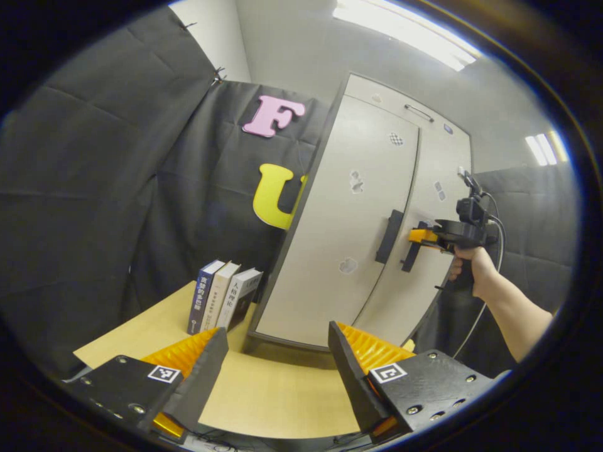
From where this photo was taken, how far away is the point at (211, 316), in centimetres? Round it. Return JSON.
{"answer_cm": 52}
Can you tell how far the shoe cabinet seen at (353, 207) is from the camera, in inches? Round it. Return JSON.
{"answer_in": 20}
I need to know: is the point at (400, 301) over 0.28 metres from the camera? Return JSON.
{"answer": true}
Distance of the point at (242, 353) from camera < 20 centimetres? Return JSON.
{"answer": false}
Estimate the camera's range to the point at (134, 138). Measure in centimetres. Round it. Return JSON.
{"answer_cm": 58}
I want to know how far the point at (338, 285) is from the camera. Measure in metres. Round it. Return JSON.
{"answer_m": 0.53}
